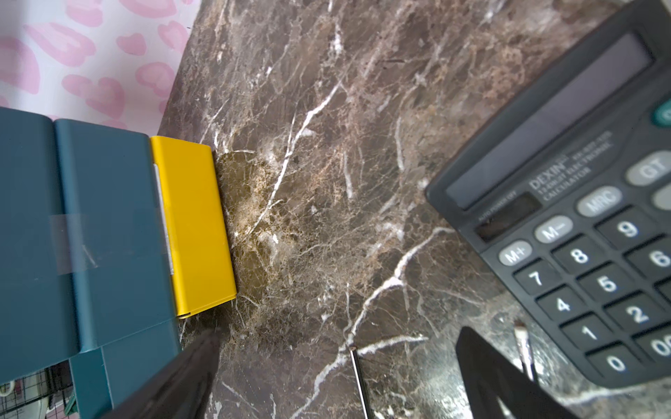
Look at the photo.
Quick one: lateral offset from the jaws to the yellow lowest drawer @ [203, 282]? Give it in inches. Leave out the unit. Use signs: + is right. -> -6.0
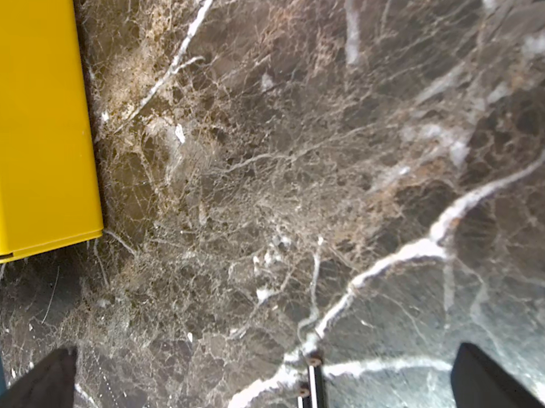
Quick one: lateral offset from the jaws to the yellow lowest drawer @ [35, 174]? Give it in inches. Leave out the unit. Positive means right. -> -5.4
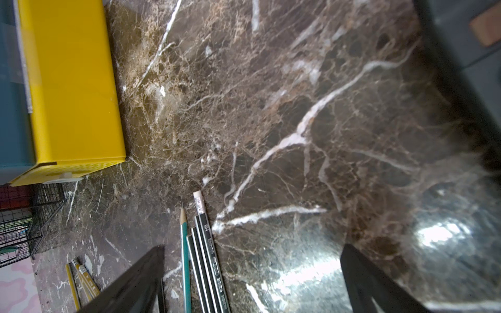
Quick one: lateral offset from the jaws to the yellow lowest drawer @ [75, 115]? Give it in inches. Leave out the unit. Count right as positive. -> -7.1
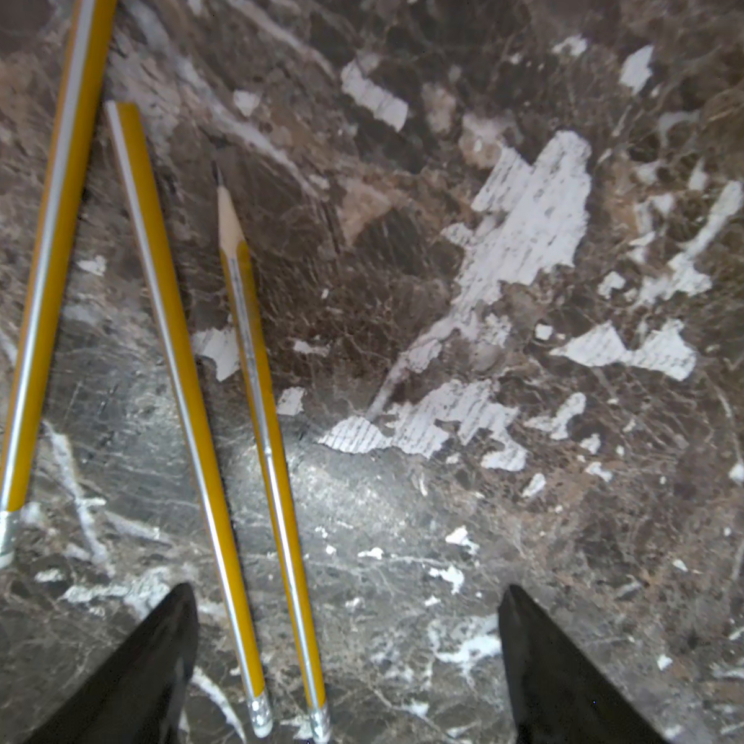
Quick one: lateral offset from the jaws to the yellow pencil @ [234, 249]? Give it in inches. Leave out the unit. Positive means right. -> -1.1
